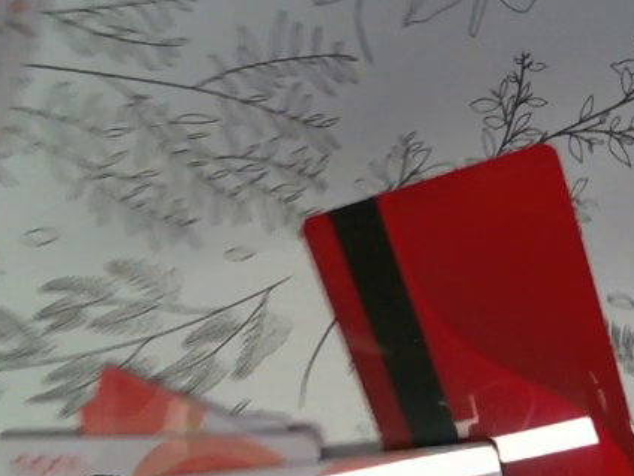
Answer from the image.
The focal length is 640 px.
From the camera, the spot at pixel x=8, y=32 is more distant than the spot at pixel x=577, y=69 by 33 millimetres.
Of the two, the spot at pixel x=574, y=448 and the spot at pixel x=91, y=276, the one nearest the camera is the spot at pixel x=574, y=448.
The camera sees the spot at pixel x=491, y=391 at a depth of 130 millimetres.
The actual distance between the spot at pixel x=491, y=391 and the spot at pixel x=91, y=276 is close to 92 millimetres.
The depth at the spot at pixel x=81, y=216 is 151 millimetres.
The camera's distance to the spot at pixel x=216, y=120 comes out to 136 millimetres.
